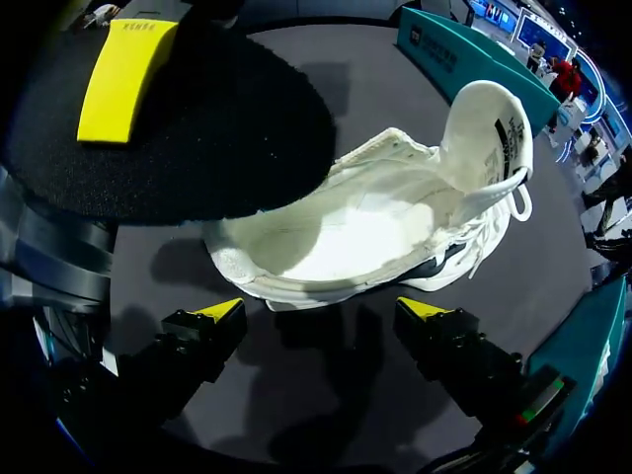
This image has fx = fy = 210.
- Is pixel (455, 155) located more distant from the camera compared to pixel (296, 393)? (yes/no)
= No.
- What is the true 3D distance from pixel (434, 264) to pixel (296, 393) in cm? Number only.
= 17.1
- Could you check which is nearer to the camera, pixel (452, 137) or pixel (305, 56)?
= pixel (452, 137)
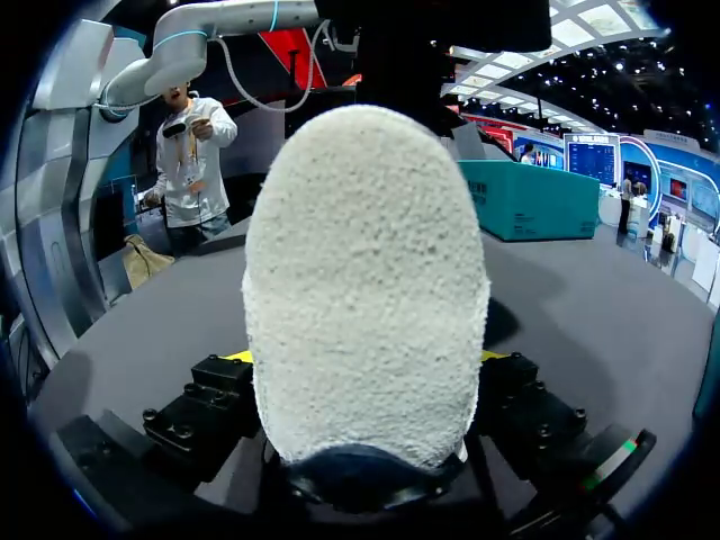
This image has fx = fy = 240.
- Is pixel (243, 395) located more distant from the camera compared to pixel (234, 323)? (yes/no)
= No.
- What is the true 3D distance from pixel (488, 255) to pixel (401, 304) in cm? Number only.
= 31.7
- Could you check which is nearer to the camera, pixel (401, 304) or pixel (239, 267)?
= pixel (401, 304)
